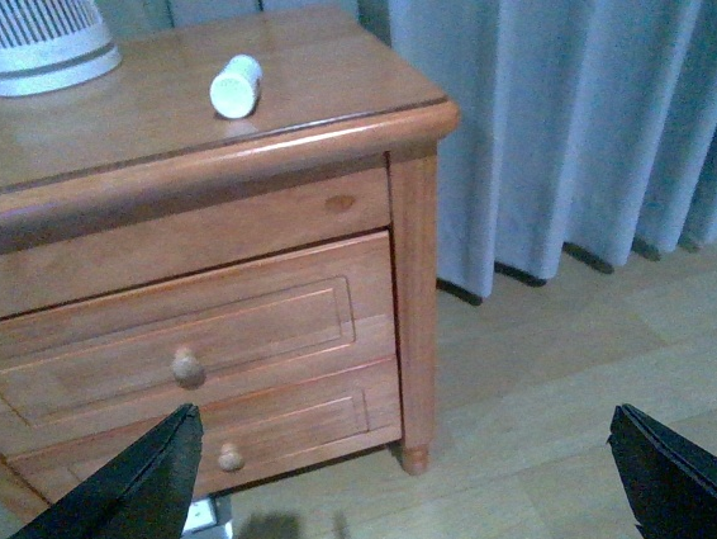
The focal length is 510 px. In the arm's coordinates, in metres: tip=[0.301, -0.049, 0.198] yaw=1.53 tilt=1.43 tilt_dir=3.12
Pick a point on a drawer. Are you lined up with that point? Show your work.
Drawer: at (61, 374)
Going straight down, the gripper lands: below the picture
Error right in the picture: about -0.279 m
Error up in the picture: about 0.221 m
Picture right, in the arm's axes = (cos(yaw), sin(yaw)) = (cos(1.53), sin(1.53)) = (0.041, 0.999)
Picture up, in the arm's axes = (-sin(yaw), cos(yaw)) = (-0.999, 0.041)
Move = error right * picture right + error up * picture up = -0.279 * (0.041, 0.999) + 0.221 * (-0.999, 0.041) = (-0.232, -0.270) m
Goal = tip + move = (0.301, -0.049) + (-0.232, -0.270) = (0.069, -0.319) m
Length of the move = sqrt((-0.232)^2 + (-0.270)^2) = 0.356 m
Lined up (within 0.02 m)? 0.356 >= 0.02, so no
